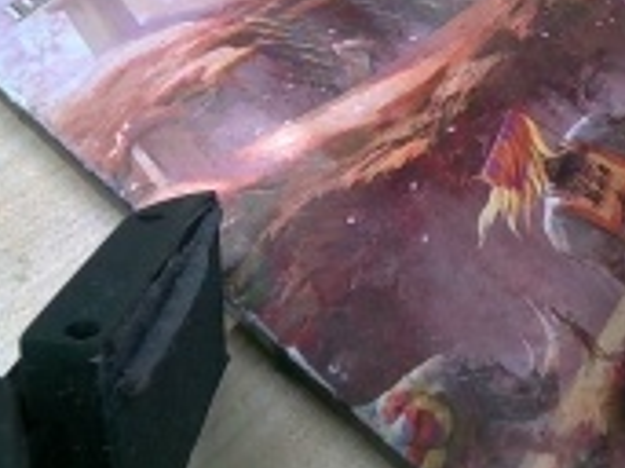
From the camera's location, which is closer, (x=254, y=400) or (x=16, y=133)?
(x=254, y=400)

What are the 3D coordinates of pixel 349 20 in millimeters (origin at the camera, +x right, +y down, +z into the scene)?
(6, -36, 134)

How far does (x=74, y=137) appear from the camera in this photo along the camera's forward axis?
0.127m

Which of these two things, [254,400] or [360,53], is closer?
[254,400]

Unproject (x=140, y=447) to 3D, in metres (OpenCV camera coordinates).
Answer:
(-0.015, 0.019, 0.072)

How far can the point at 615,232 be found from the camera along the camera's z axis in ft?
0.385

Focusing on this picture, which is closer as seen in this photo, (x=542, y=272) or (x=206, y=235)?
(x=206, y=235)

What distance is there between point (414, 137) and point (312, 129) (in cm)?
1.6

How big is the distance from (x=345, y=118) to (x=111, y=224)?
0.039m

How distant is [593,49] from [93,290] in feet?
0.311

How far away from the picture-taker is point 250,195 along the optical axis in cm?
11.9

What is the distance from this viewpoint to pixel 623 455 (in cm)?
10.3

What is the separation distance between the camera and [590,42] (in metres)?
0.131

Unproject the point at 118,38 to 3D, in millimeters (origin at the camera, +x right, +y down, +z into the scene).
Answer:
(-31, -32, 133)

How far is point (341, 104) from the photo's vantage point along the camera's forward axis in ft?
0.412

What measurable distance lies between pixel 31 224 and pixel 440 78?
2.62 inches

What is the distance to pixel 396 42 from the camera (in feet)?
0.431

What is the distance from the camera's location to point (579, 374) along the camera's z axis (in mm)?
108

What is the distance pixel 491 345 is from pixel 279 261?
1.27 inches

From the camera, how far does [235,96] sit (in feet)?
0.419
